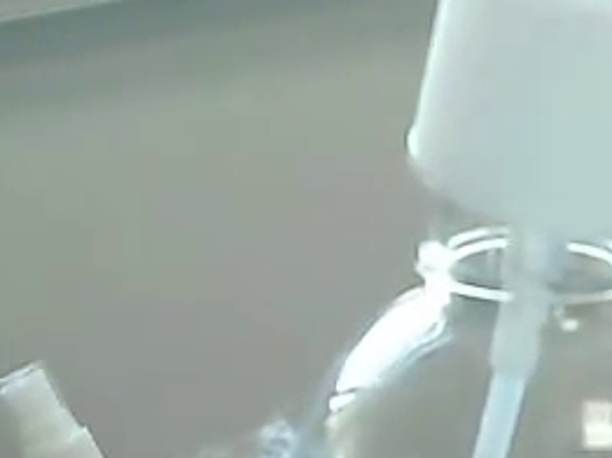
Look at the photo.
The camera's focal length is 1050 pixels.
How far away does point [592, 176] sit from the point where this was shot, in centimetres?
7.7
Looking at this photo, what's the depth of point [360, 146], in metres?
0.453
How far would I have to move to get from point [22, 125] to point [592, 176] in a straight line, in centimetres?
39.4
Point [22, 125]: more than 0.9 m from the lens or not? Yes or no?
No
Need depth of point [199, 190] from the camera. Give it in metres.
0.455
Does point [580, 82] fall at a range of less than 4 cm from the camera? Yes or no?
No
